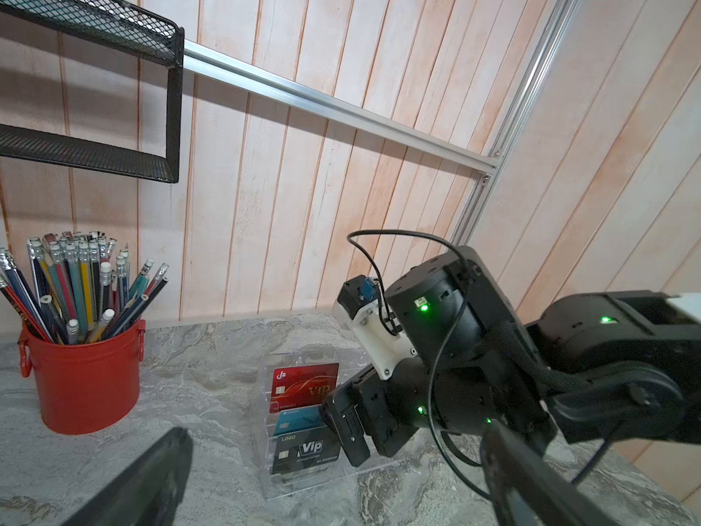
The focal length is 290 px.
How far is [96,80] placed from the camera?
0.342 meters

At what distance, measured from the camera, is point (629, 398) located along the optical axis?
14.8cm

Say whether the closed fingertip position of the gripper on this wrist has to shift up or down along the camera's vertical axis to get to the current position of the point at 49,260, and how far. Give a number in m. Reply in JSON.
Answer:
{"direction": "up", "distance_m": 0.055}

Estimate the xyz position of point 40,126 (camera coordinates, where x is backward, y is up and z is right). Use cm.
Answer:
(-33.0, 15.1, -36.7)

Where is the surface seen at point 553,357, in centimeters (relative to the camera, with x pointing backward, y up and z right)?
(-18.4, -5.4, 12.2)

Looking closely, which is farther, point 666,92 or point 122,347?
point 666,92

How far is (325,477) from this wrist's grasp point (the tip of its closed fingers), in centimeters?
30.5

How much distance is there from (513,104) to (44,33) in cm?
84.1

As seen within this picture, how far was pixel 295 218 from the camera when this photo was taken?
562 millimetres

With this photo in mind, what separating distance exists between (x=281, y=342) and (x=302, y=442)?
209 millimetres

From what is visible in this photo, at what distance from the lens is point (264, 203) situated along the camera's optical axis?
0.519 metres

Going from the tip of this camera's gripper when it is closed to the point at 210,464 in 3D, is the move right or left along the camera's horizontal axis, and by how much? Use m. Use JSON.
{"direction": "left", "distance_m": 0.149}

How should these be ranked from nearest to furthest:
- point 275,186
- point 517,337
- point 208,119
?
point 517,337 → point 208,119 → point 275,186

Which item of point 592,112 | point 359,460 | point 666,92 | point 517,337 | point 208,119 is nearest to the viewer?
point 517,337

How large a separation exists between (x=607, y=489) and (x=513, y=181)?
58.9 cm

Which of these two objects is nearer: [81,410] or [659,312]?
[659,312]

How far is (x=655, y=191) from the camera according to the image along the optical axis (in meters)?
0.571

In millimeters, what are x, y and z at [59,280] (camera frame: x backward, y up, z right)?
(-260, -15, -273)

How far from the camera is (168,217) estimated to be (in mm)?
444

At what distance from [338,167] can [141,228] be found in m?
0.346

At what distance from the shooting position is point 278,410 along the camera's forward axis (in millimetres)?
325

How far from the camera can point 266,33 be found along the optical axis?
0.424m

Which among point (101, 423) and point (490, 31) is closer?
point (101, 423)

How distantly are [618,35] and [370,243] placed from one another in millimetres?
614

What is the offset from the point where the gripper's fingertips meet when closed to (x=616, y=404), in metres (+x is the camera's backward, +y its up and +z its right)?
(-0.057, -0.013, 0.136)

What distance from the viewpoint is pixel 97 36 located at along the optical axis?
0.233 m

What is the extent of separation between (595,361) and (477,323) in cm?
6.0
